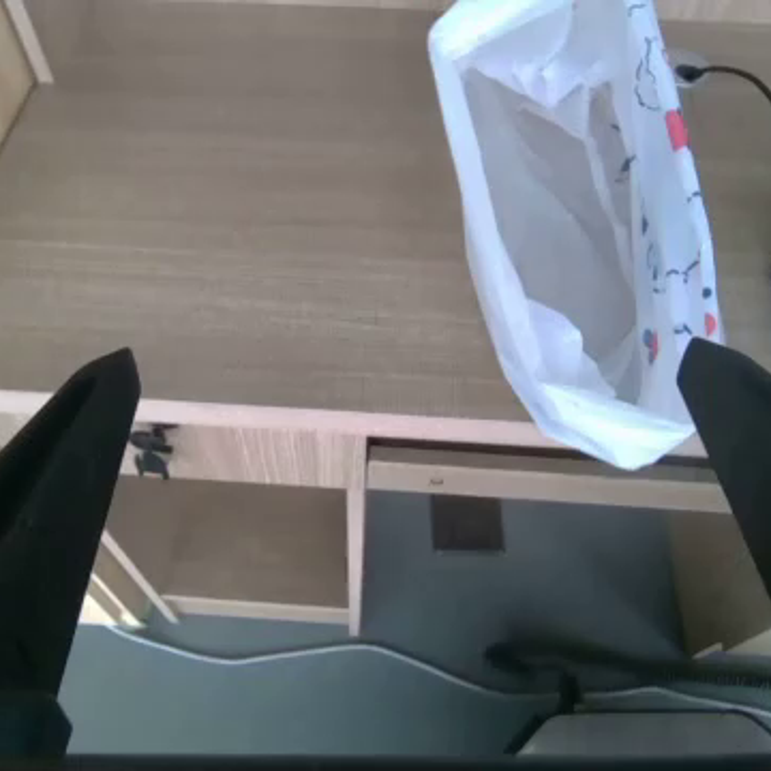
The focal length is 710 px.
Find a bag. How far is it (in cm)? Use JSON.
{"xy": [581, 191], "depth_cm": 52.9}
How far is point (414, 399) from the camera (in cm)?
45.3
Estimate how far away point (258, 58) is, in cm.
65.7
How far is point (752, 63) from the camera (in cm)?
66.4
